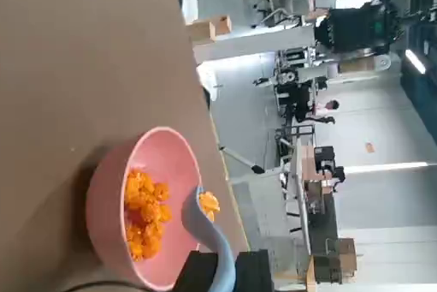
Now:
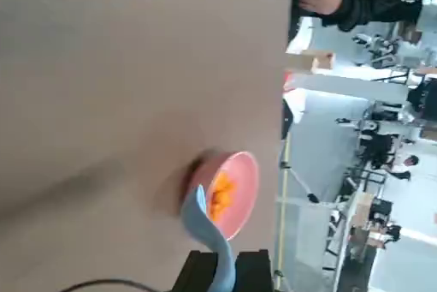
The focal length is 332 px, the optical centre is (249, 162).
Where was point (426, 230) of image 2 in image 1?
[363, 162]
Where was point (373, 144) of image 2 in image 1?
[292, 99]
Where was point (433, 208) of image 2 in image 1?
[363, 139]
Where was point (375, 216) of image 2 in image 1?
[322, 164]
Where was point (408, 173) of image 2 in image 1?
[330, 117]
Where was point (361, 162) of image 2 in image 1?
[286, 120]
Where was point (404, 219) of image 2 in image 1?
[342, 159]
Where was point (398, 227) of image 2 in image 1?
[341, 168]
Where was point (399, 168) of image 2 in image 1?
[322, 113]
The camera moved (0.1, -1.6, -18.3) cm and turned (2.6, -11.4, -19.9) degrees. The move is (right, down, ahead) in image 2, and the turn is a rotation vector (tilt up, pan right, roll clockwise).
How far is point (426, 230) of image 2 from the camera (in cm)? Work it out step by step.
Match in image 1: (363, 162)
Lens distortion: small
With the camera's turn undone = (363, 162) rotated by (-2.6, 11.4, 19.9) degrees = (432, 232)
Parallax in x = 432 - 426 = 6 px, too small to triangulate
Depth by eye ≈ 638.0 cm
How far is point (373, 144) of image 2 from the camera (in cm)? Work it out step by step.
Match in image 1: (292, 99)
Lens distortion: small
With the camera's turn undone = (292, 99) rotated by (-2.6, 11.4, 19.9) degrees = (378, 142)
Parallax in x = 378 - 373 = 5 px, too small to triangulate
Depth by eye ≈ 697.9 cm
